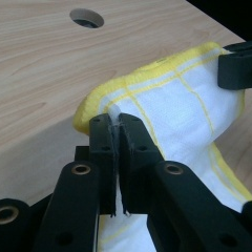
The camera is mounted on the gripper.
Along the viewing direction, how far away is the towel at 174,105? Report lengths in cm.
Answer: 12.5
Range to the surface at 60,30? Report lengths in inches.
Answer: 11.0
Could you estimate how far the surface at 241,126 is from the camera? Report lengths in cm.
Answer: 28.4
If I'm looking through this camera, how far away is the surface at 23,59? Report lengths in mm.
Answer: 230
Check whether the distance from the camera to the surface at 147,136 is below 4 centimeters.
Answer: no
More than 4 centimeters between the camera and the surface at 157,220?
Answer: yes
